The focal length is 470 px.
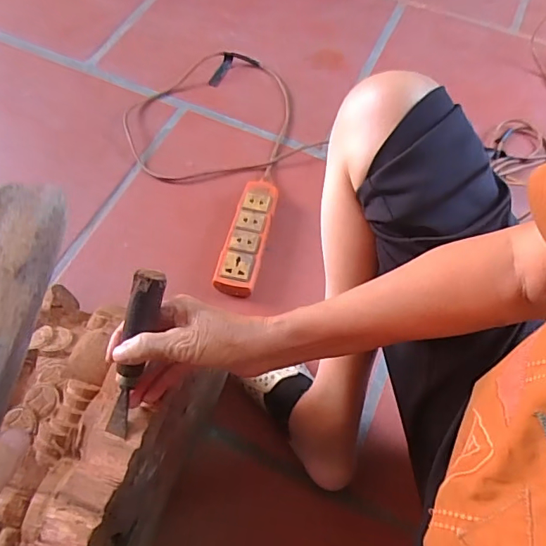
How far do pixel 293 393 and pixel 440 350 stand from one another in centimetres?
21.4

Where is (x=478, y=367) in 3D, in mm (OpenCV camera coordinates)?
(182, 84, 417)

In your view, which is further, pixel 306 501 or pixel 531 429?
pixel 306 501

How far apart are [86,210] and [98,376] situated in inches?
18.45

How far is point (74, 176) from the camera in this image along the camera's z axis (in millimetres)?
842

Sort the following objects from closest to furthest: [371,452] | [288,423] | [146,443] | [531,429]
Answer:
1. [531,429]
2. [146,443]
3. [288,423]
4. [371,452]

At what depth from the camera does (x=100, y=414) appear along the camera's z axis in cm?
42.3

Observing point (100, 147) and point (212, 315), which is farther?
point (100, 147)

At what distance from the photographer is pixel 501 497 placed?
0.951ft

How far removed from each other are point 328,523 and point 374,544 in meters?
0.058

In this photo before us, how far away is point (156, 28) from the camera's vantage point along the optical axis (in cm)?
103.0

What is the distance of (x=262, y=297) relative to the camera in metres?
0.731

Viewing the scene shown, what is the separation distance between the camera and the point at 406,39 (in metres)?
1.013

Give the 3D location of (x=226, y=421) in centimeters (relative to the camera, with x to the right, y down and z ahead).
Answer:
(-6.2, 19.7, 62.3)

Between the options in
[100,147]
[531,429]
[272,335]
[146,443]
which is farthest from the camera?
[100,147]

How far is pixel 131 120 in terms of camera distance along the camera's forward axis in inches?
35.06

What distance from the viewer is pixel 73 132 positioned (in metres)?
0.870

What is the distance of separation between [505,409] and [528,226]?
0.152 m

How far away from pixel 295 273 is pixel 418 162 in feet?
1.237

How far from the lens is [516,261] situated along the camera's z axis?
0.356m

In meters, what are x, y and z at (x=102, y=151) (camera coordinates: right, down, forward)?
(-0.310, -0.221, 0.855)

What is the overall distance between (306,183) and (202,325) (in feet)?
1.673
